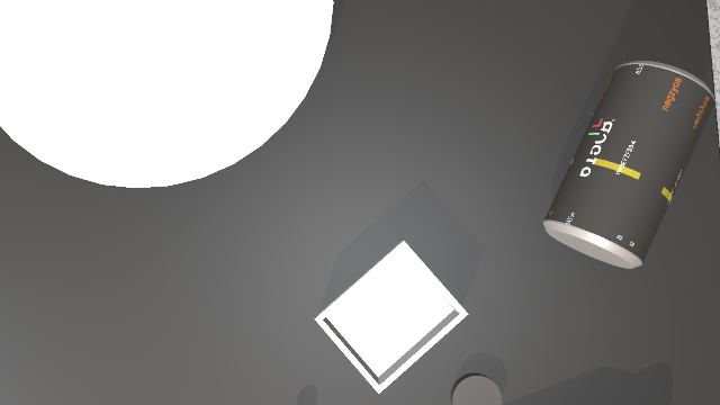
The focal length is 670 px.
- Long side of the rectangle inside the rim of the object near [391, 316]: 7.0 cm
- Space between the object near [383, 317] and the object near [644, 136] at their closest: 7.6 cm
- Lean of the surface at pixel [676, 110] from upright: 84°
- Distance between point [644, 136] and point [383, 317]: 20.5 cm
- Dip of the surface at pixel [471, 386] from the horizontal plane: 0°
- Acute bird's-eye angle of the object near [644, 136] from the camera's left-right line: 64°
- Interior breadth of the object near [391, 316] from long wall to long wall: 5.6 cm
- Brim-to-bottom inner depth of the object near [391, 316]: 2.9 cm
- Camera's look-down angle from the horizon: 86°
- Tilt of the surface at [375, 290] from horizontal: 0°
